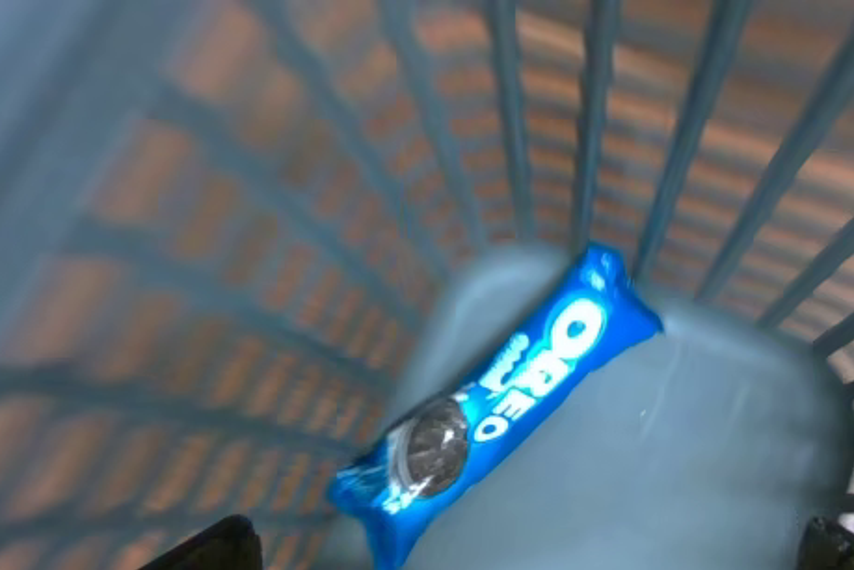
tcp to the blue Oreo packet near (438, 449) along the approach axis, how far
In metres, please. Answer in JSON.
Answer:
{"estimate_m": 0.166}
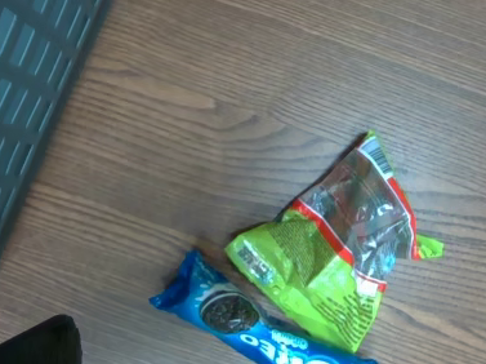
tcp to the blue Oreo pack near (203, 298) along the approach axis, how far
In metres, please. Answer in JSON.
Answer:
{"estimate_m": 0.197}
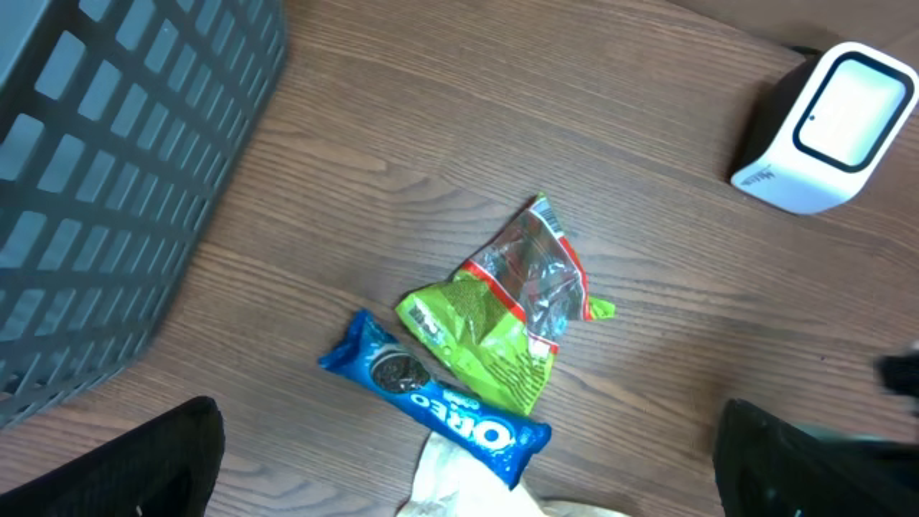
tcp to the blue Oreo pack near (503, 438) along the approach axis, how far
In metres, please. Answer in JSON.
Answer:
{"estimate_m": 0.203}
